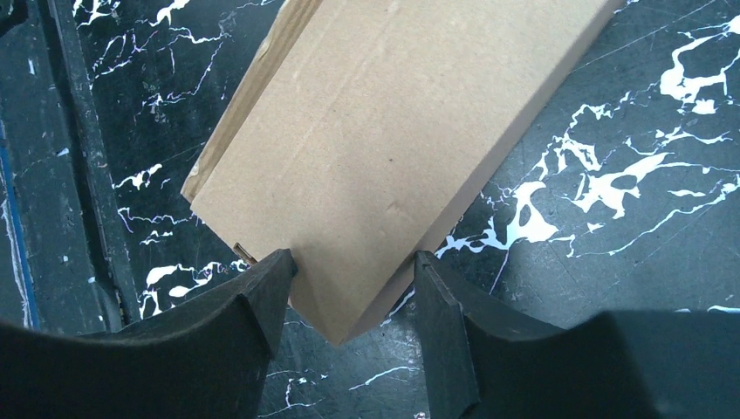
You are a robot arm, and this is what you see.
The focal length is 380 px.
<question>How far away from the fingertips is the cardboard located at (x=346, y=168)?</question>
<answer>3.5 cm</answer>
